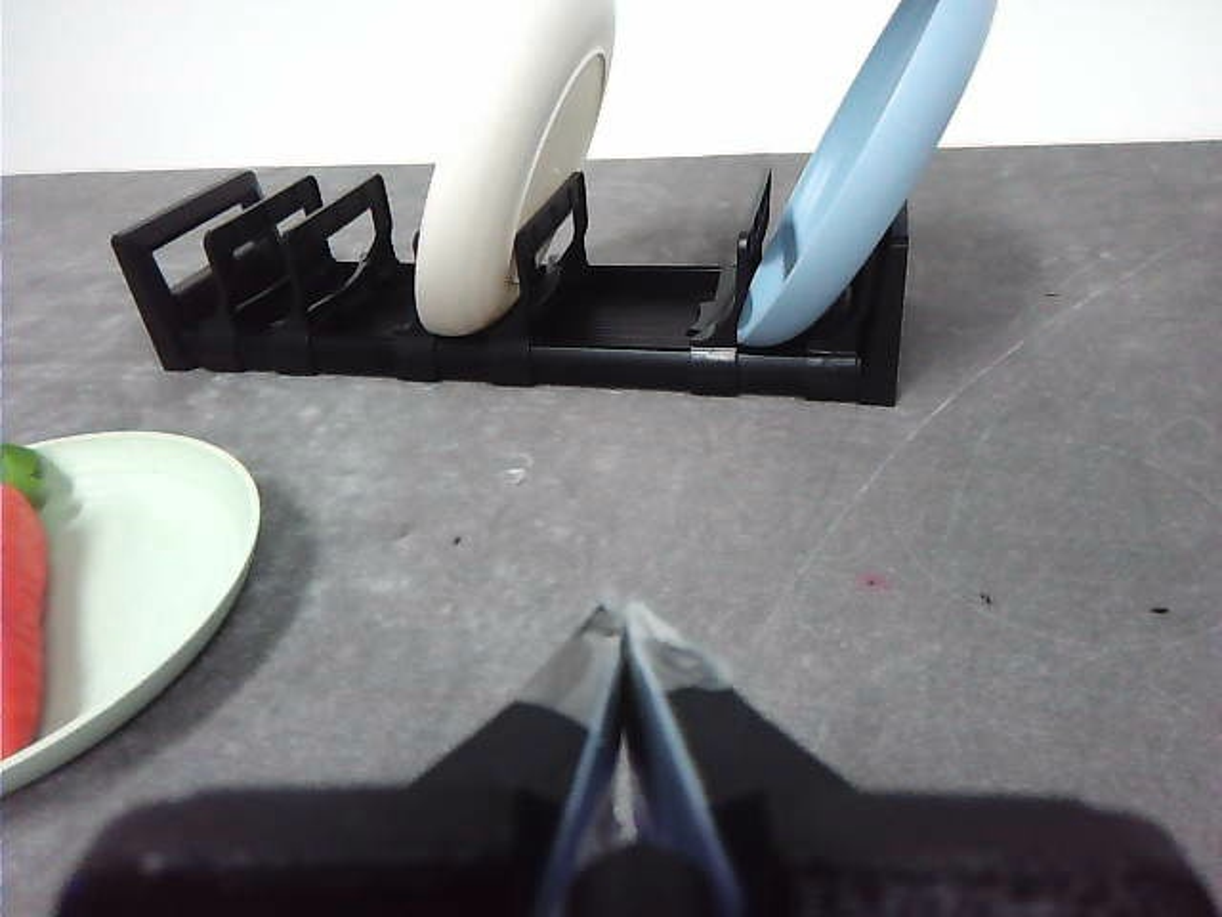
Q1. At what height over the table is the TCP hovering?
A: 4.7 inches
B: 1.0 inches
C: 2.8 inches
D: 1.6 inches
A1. A

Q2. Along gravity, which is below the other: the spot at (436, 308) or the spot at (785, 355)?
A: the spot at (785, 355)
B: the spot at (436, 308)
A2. A

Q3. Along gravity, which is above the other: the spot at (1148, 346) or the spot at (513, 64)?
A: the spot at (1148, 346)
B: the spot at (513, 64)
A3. B

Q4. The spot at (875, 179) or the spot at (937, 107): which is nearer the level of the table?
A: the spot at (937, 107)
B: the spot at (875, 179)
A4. B

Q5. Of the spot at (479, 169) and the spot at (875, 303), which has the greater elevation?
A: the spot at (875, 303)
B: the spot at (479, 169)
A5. B

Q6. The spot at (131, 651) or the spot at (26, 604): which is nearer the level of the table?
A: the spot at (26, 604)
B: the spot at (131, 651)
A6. B

